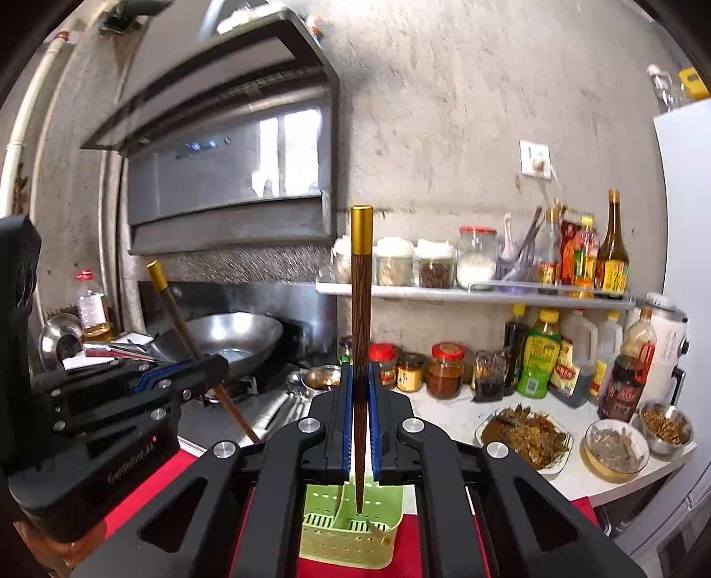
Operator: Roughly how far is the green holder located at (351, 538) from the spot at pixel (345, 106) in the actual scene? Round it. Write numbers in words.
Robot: eighty-six centimetres
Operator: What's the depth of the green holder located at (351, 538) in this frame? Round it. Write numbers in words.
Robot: twenty-one centimetres
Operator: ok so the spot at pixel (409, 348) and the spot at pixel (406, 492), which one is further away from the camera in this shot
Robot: the spot at pixel (409, 348)
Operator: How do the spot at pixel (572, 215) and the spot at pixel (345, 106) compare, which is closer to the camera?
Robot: the spot at pixel (572, 215)
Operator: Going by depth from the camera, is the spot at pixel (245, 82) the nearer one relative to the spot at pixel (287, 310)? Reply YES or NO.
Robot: YES
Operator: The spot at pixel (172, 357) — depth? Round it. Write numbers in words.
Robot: fifty-nine centimetres
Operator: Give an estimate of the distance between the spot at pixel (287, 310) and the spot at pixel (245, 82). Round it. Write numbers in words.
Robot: sixty-five centimetres
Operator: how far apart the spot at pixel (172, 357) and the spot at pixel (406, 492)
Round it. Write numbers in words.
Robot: sixty-four centimetres
